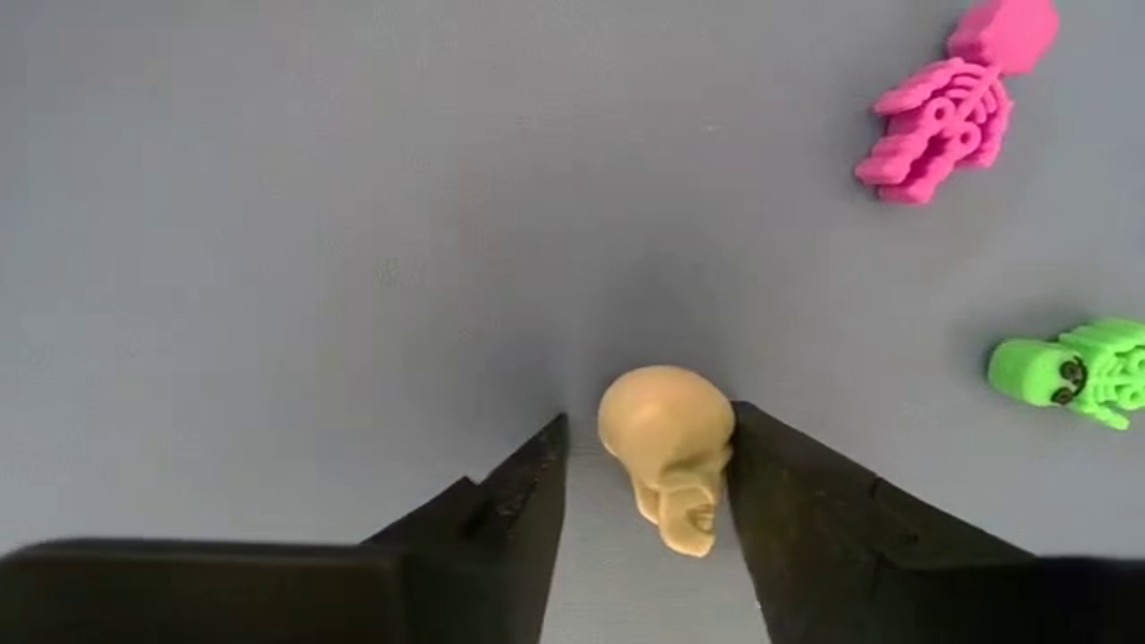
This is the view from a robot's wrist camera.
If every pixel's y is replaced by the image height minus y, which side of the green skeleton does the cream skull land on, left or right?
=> left
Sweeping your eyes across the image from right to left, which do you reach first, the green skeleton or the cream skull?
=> the green skeleton
